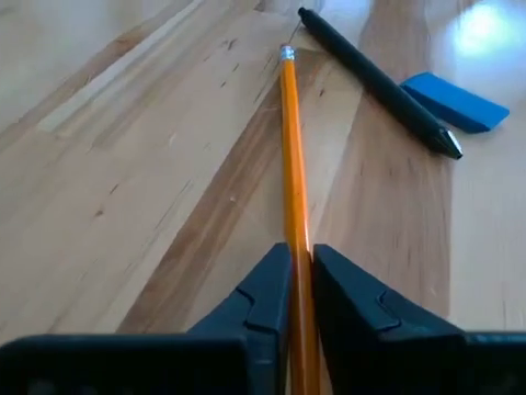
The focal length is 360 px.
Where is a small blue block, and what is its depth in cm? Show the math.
Pixel: (453, 100)
Opposite edges: (403, 81), (497, 125)
Apparent size = sqrt((497 - 403)^2 + (125 - 81)^2) = 104 px
Actual size: about 4.4 cm
Distance = focal length * actual size / apparent size = 360 * 4.4 / 104 = 15.2 cm
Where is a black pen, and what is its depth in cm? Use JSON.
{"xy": [379, 79], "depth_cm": 16.7}
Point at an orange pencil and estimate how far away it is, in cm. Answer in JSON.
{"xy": [292, 155], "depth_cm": 13.5}
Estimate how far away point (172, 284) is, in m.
0.11
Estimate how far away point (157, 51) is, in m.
0.20
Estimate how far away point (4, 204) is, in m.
0.13
